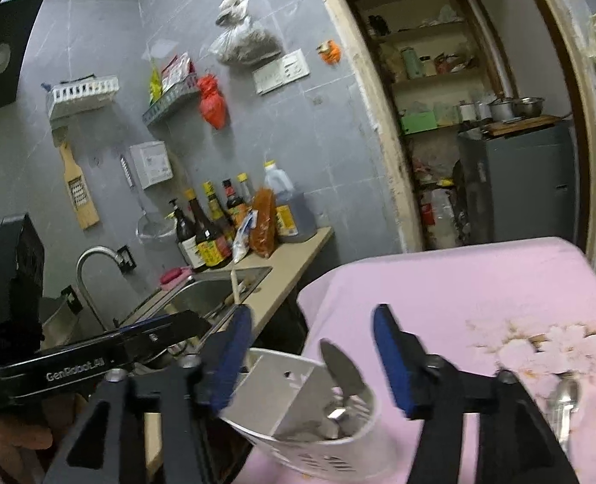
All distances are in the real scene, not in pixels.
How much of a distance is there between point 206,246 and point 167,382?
2.507 ft

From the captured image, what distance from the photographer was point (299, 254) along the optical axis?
0.704 m

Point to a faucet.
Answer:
[80,270]

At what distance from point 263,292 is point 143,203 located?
582mm

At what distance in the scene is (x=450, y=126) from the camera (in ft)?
4.932

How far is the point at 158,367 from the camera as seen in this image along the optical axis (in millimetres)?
437

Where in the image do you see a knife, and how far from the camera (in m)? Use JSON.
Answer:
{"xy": [342, 372], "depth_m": 0.139}

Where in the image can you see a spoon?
(567, 400)

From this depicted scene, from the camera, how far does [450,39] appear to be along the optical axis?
4.092 feet

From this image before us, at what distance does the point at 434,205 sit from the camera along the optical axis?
1.465 m

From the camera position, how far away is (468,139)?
978mm

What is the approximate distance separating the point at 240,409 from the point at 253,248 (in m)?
0.631

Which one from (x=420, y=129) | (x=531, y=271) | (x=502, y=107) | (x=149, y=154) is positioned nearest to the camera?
(x=531, y=271)

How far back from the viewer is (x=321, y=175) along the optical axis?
761 millimetres

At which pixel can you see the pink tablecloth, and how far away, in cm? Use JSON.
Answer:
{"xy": [458, 289], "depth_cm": 34.6}

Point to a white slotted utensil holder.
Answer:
(308, 430)

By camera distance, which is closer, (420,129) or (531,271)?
(531,271)

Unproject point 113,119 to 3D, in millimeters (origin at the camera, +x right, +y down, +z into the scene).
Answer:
(-668, -436, 694)

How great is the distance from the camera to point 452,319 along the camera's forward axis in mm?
307

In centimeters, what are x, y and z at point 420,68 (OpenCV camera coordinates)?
(85.0, -123.7, 141.5)

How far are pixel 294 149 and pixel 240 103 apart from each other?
0.246 metres

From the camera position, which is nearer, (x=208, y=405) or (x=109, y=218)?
(x=208, y=405)
